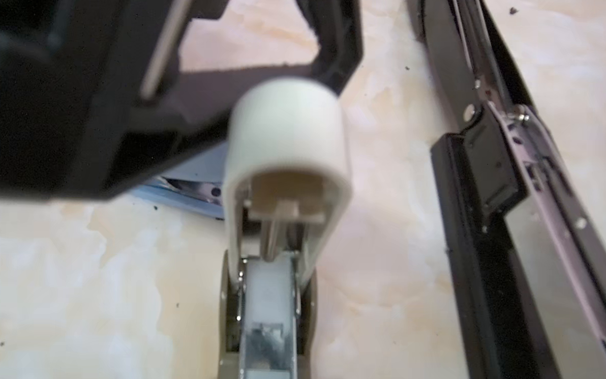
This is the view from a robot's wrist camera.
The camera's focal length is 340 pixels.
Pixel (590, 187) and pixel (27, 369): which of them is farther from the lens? Pixel (590, 187).
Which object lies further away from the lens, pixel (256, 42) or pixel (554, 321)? Pixel (256, 42).
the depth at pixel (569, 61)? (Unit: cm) 22.3 centimetres.
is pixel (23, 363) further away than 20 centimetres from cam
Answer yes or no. No.
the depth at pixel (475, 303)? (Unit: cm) 12.0 centimetres.
